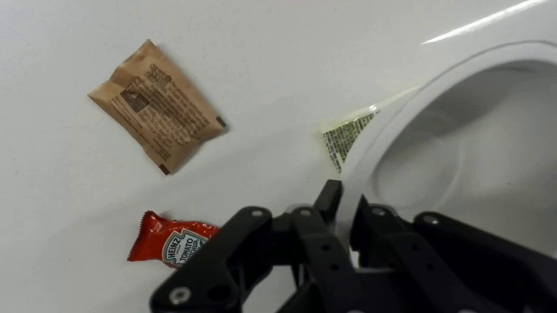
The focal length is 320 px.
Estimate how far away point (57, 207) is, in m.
0.19
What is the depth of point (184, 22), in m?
0.17
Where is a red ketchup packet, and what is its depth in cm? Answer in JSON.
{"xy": [171, 239], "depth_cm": 19.7}
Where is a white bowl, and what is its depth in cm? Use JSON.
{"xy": [453, 157], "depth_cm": 20.9}
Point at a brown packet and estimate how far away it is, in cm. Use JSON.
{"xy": [148, 96], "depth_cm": 17.6}
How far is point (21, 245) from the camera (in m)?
0.20
